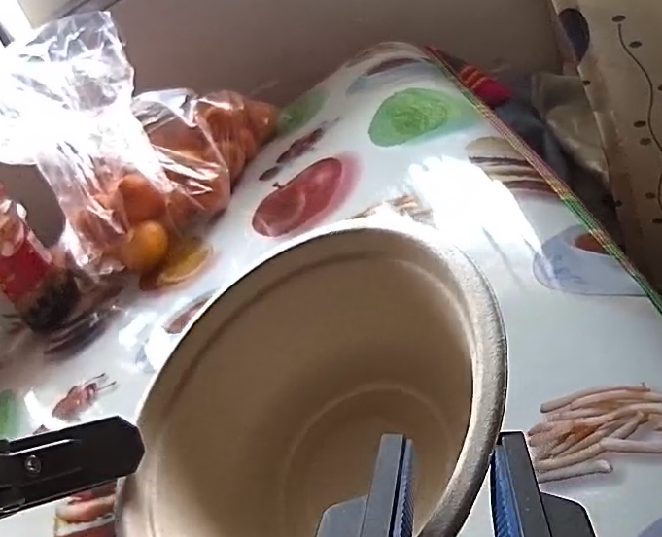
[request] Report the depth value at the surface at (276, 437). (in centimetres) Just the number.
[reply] 20.1
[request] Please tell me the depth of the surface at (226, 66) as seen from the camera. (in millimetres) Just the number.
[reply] 660
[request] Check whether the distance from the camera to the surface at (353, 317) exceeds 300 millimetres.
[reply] no
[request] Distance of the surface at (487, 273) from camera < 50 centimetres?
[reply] yes
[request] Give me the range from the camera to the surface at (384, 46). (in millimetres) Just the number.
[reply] 602
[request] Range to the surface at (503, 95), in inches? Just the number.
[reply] 23.9
